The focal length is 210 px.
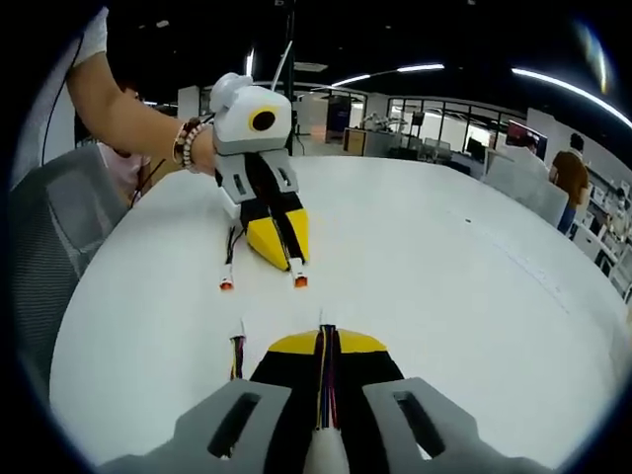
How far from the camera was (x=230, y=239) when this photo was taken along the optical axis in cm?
20.8

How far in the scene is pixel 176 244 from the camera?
193mm

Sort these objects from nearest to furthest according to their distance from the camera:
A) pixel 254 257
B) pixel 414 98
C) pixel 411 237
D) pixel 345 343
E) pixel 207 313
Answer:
pixel 345 343, pixel 207 313, pixel 254 257, pixel 411 237, pixel 414 98

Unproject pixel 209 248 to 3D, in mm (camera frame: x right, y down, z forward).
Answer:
(-118, 8, 193)

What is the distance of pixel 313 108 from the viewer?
500.7 centimetres

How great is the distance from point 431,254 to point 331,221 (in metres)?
0.127

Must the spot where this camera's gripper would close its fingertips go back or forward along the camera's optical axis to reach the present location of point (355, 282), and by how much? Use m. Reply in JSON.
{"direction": "forward", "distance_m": 0.042}

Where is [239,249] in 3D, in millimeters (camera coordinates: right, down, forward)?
(-85, 9, 197)

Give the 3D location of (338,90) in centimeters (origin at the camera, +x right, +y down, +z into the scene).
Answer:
(40.2, -430.4, 484.8)

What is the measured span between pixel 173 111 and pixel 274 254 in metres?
6.900

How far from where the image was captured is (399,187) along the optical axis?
0.422 meters

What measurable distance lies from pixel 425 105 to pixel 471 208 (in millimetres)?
6199

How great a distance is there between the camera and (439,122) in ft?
14.713

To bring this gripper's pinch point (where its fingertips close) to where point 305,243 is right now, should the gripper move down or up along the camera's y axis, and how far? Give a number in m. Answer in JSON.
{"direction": "up", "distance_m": 0.053}

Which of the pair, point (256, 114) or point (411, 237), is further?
point (411, 237)

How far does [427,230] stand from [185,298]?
287 mm

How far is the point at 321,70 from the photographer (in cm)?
426.5

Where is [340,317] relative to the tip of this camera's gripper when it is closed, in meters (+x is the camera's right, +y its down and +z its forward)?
(0.000, -0.001, 0.011)

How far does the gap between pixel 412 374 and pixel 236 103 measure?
0.244m

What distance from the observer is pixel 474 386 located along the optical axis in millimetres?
84

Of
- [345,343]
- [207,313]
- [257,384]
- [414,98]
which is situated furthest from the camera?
[414,98]

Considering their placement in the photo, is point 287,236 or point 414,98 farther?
point 414,98

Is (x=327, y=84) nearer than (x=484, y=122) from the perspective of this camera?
No

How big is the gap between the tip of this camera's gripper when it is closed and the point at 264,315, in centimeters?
5.4

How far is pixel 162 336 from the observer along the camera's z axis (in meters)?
0.102

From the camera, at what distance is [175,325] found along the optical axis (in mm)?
113

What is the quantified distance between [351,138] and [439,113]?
2.822 metres
